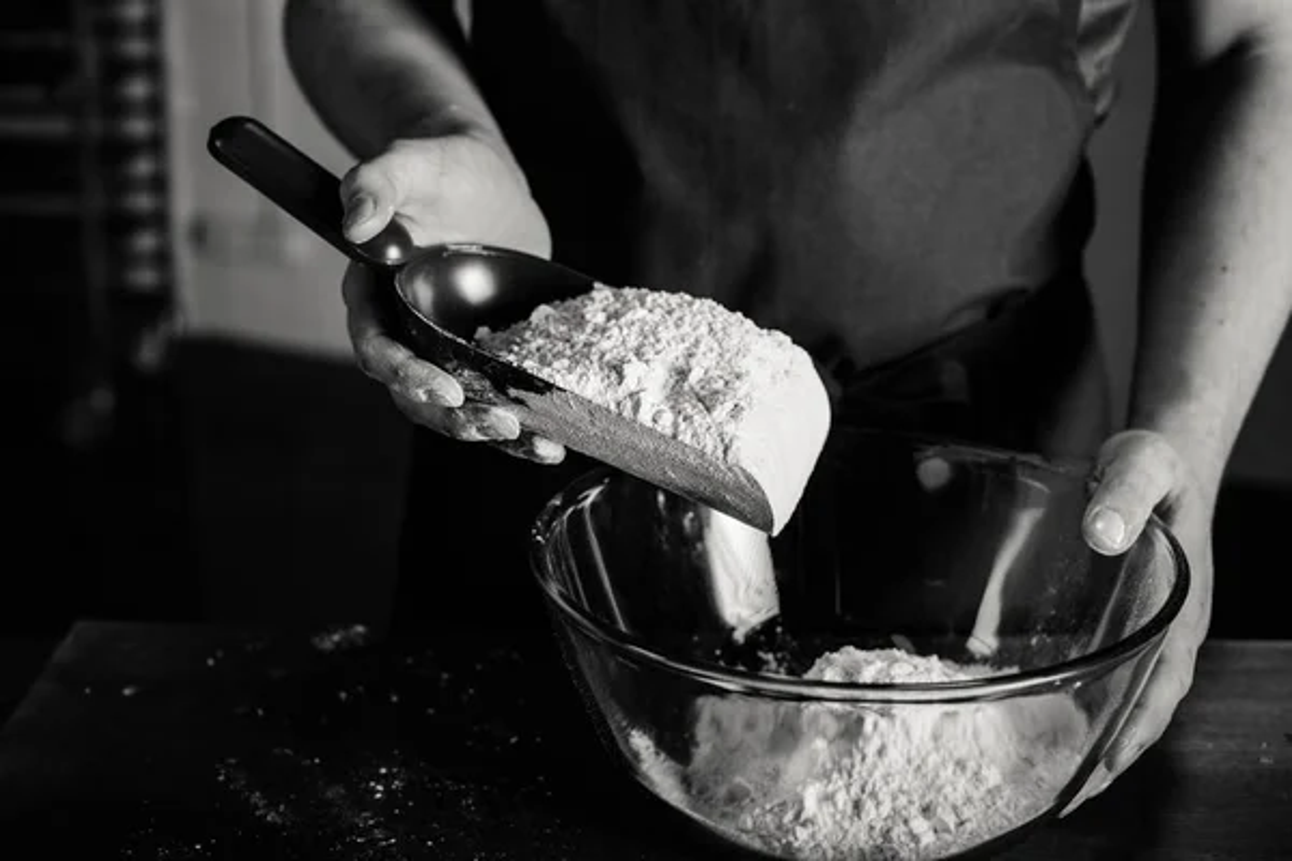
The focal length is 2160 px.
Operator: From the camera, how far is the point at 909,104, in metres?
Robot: 1.009
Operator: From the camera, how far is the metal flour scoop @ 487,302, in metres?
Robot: 0.931
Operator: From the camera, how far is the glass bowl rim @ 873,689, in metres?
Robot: 0.730
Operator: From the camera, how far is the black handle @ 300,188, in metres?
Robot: 0.908
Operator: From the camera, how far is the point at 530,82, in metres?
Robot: 1.058
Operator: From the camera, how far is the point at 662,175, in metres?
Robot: 1.031
